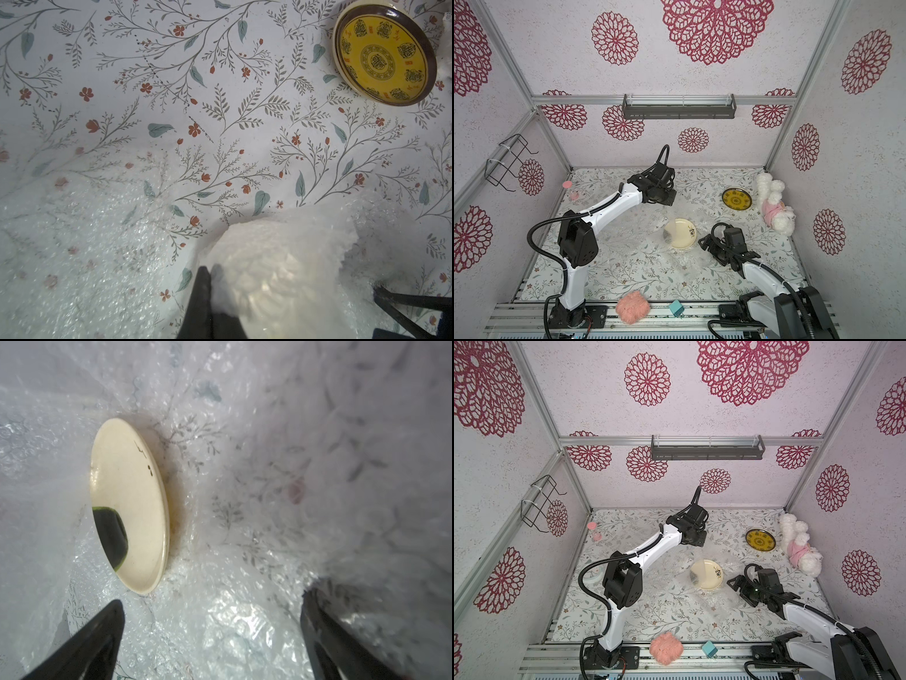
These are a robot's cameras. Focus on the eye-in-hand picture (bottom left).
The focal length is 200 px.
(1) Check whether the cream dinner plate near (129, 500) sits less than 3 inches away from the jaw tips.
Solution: no
